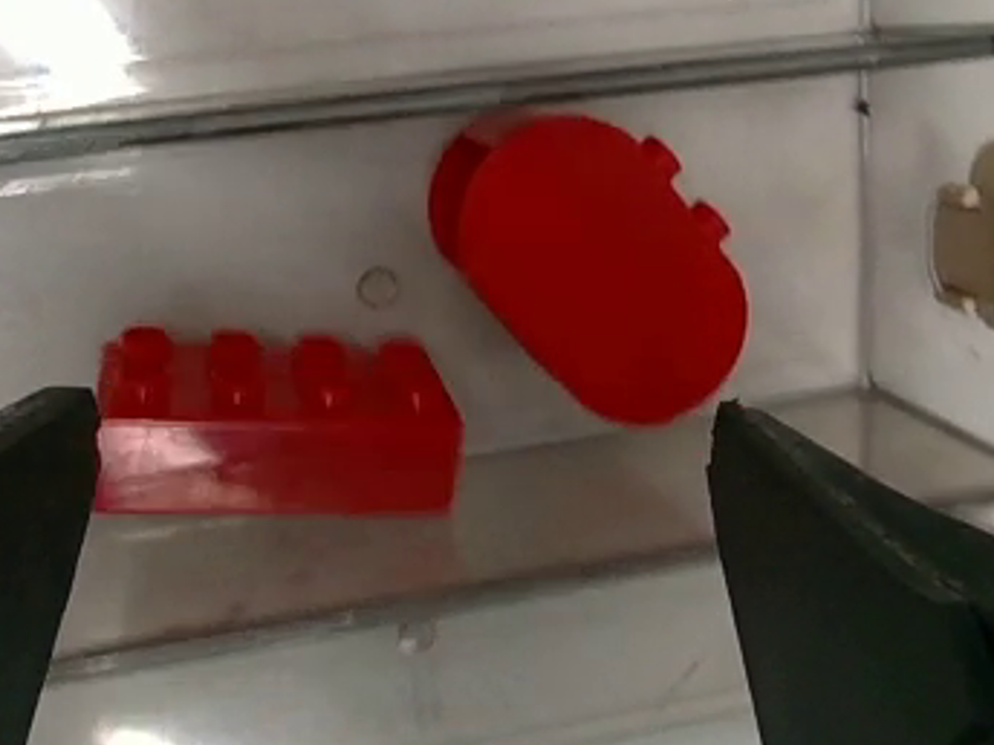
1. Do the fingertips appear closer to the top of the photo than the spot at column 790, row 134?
no
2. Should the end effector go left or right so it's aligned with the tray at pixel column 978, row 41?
right
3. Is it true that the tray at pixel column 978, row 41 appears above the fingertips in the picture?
yes
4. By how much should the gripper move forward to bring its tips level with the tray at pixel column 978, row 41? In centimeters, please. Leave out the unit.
6.7
